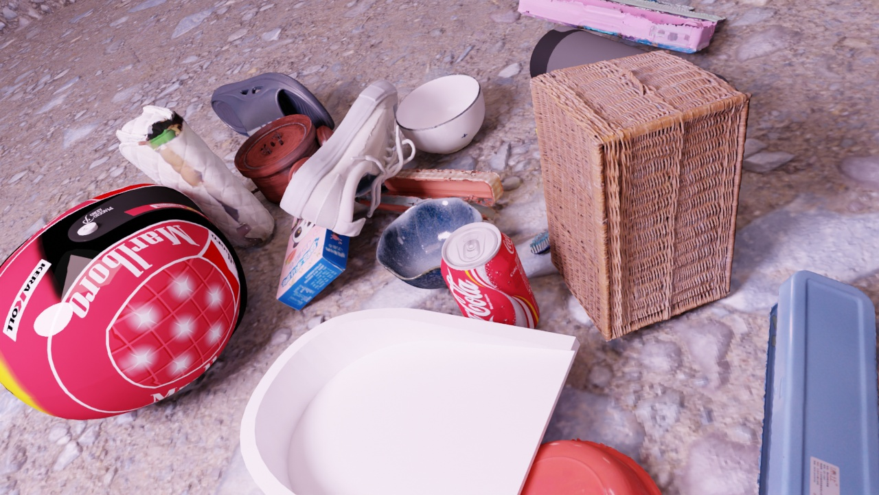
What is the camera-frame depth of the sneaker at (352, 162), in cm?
71.1
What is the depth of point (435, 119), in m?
0.765
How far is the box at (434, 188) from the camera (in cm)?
71.5
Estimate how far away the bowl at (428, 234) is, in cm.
63.5
